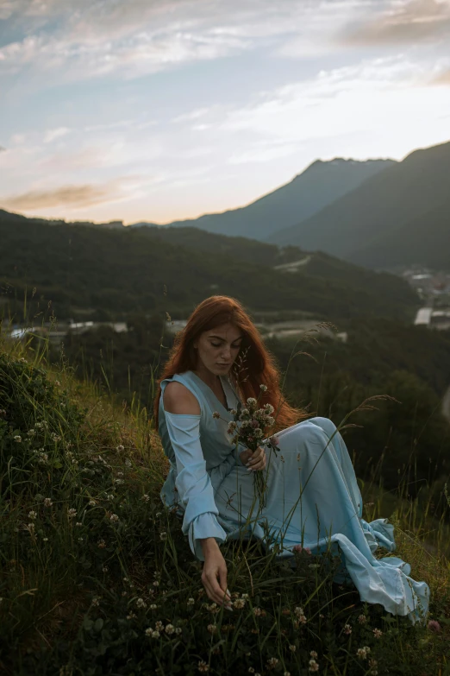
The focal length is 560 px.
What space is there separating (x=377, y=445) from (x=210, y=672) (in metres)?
18.3

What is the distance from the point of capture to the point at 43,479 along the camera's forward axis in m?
2.69

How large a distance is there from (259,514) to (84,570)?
844 mm

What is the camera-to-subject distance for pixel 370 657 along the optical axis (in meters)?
2.09

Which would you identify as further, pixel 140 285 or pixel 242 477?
pixel 140 285

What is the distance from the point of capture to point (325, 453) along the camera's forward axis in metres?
2.63

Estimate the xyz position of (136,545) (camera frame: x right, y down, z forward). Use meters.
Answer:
(-0.38, 0.90, 2.40)

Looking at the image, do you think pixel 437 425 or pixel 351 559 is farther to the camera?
pixel 437 425

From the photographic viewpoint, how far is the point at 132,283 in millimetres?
45844

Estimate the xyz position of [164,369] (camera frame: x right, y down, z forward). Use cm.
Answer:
(-31, 16, 284)

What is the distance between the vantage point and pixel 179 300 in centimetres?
4912

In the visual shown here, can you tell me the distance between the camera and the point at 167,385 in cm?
256

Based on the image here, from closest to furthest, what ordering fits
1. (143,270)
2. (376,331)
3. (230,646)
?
(230,646)
(376,331)
(143,270)

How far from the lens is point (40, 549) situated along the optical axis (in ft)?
7.39

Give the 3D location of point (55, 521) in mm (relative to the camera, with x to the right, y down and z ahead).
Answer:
(-750, 813, 2457)

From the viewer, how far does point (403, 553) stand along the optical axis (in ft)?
10.6

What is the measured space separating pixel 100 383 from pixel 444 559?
2715 mm

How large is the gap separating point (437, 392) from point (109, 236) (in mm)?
36138

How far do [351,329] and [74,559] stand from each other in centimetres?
4268

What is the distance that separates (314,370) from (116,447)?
84.4ft

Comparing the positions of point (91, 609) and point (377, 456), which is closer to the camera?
point (91, 609)

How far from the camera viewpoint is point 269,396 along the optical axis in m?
2.99

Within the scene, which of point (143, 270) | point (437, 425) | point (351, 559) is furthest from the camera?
point (143, 270)
